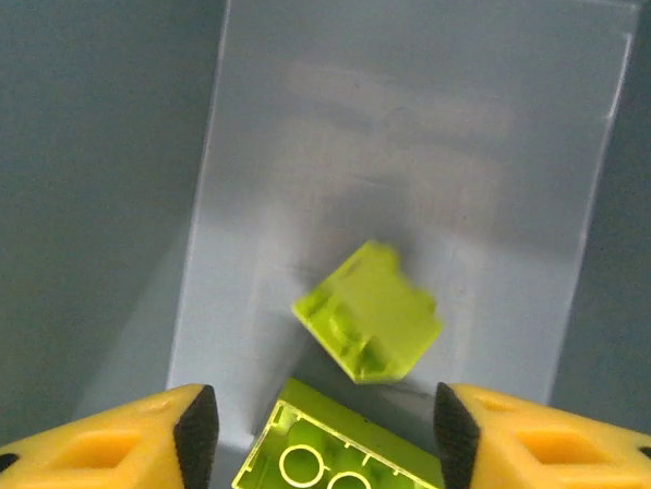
Q1. Which one is farther, camera-wise: the surface at (260, 44) or the surface at (606, 418)?
A1. surface at (260, 44)

Q2. Depth reading at the surface at (228, 96)? Answer in inches.
A2. 5.6

Q3. does the surface at (297, 269) exceed 4 inches in distance from the camera
Answer yes or no.
A3. yes

Q4. Give the depth of the surface at (523, 123) relative to the camera. Answer in inches.
A4. 5.4

Q5. The surface at (202, 441) — depth? Answer in inches.
A5. 3.2

Q6. How far from the camera would you say the surface at (157, 133) is? Answer in inches.
A6. 4.4

